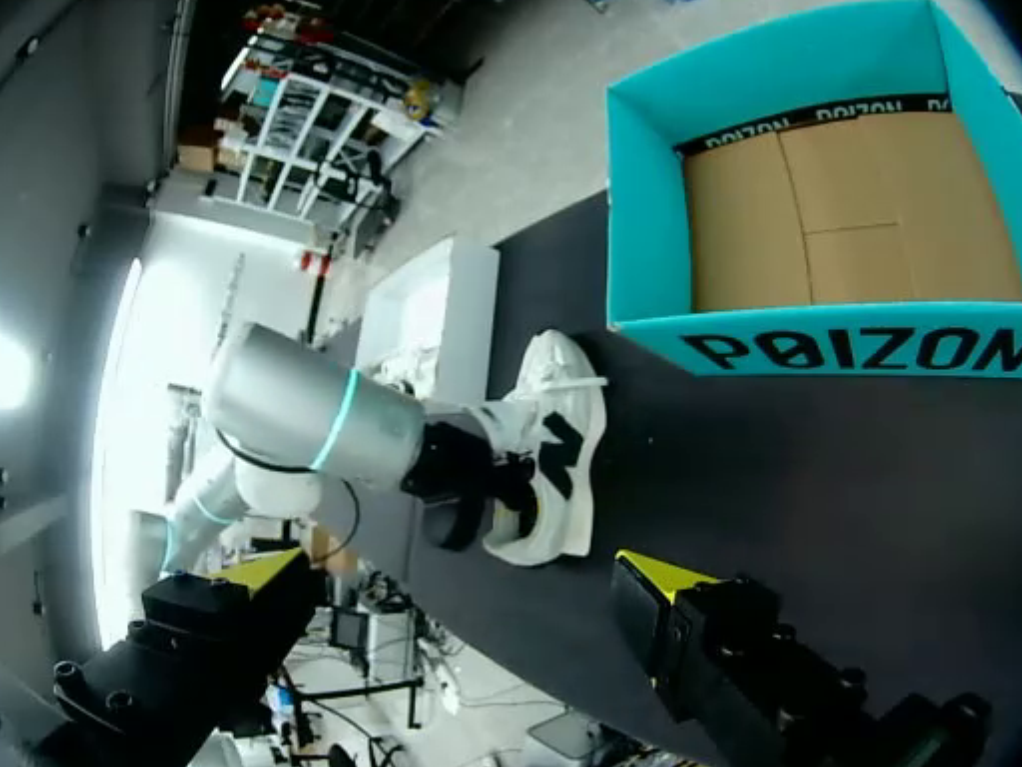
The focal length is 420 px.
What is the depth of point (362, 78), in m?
2.408
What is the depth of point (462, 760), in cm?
162.7
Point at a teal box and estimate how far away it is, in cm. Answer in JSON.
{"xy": [703, 106], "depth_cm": 31.2}
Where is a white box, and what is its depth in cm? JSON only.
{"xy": [428, 316], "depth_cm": 89.3}
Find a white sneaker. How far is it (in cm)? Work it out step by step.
Pixel: (551, 422)
Opposite edges: (538, 336), (538, 564)
Size in the image = 564 − 336 = 228 px
Real size ≈ 27.7 cm
Distance = focal length × real size / size in the image = 420 × 27.7 / 228 = 51.0 cm
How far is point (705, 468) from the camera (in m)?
0.371
